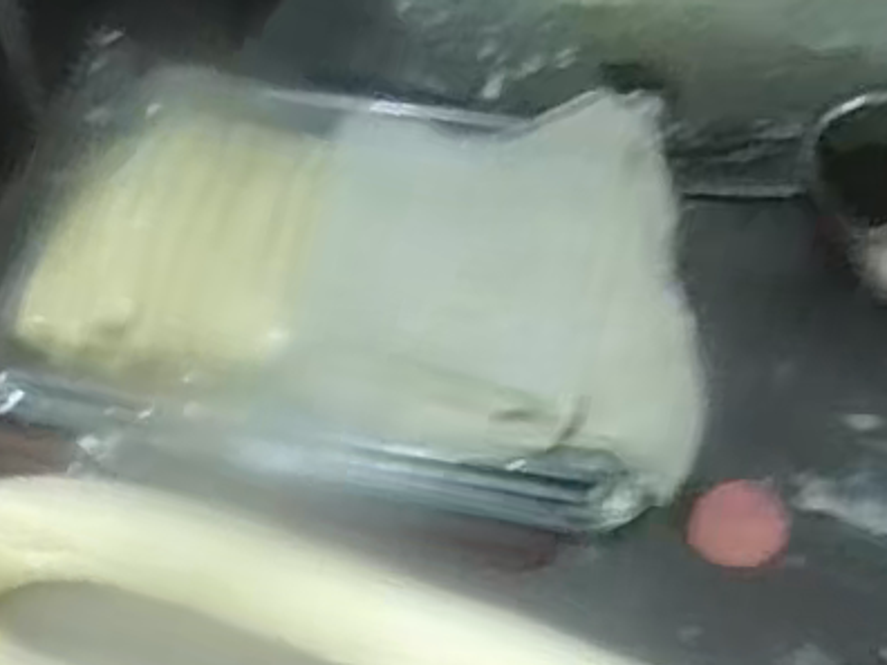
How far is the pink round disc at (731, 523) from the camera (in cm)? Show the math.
Edge pixels: (686, 523), (790, 523)
Real size ≈ 6.0 cm
Size in the image = 790 - 686 = 104 px
Focal length ≈ 1270 px
Depth = focal length * real size / size in the image = 1270 * 6.0 / 104 = 73.3 cm
